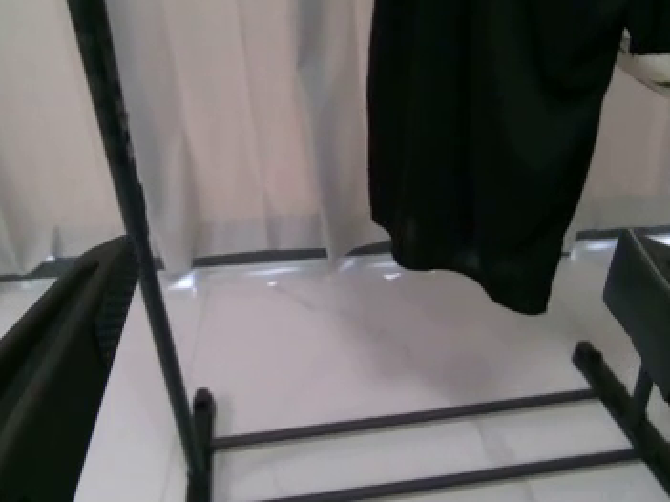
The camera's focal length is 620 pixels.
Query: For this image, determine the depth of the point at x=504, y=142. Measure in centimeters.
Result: I'd estimate 69.8 cm.
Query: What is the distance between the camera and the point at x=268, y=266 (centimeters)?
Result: 154.9 cm.
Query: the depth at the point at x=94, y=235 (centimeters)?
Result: Close to 154.0 cm.
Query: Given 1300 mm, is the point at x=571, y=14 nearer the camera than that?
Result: Yes.
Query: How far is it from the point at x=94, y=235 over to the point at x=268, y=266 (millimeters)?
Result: About 442 mm, straight-line.
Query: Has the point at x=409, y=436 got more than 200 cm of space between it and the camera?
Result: No.
